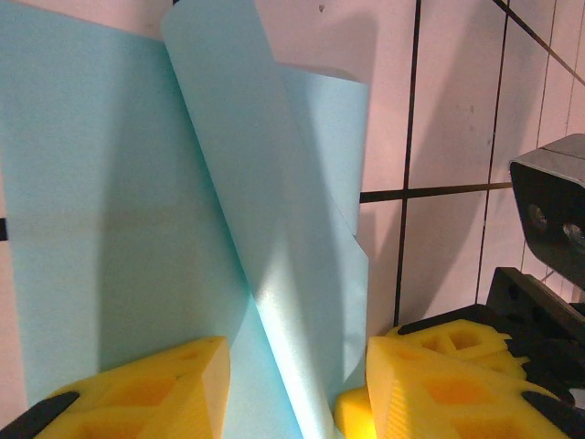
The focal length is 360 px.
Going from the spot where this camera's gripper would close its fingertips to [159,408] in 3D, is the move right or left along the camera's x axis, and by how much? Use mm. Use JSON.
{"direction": "left", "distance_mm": 23}

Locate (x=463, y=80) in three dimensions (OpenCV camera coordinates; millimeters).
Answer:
(85, -70, 176)

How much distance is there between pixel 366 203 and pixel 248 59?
70 millimetres

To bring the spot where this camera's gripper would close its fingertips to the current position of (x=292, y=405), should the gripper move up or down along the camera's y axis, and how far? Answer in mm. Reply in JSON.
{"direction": "down", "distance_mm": 26}

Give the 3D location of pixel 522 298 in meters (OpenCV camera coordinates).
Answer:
(0.096, 0.032, 0.149)

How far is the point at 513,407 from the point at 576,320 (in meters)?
0.101

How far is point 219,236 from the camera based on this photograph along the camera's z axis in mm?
92

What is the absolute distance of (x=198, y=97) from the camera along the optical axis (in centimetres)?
7.9

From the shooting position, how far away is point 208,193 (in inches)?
3.46

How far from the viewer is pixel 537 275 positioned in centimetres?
34.4

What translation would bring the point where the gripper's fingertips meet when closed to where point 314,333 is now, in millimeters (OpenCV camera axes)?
(6, 2, 23)

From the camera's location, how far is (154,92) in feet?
0.248

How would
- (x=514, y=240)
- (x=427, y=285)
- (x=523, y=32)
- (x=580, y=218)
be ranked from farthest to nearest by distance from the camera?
(x=514, y=240), (x=523, y=32), (x=427, y=285), (x=580, y=218)

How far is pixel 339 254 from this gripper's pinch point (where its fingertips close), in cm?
3.9

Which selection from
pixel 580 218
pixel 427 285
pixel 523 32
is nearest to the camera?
pixel 580 218

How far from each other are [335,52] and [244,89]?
0.142ft

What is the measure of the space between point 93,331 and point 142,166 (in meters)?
0.035

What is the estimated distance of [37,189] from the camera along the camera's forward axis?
6.4 centimetres

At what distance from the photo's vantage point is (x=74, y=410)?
0.195ft

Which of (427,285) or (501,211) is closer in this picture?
(427,285)

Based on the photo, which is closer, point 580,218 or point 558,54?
point 580,218

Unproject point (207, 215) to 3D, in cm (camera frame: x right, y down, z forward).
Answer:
(-2.0, -0.2, 8.9)

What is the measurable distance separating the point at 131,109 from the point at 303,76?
0.051m

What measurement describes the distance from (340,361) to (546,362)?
6.7cm

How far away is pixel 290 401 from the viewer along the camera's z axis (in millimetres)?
116

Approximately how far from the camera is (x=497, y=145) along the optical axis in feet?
0.726
